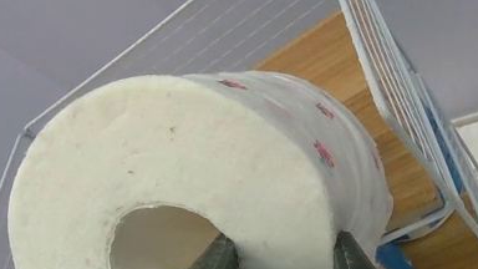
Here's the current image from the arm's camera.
The distance between the camera and the white roll located at (153, 165) comes out to 13.4 cm.
The lateral correction needed for the white roll located at (153, 165) is to the left.
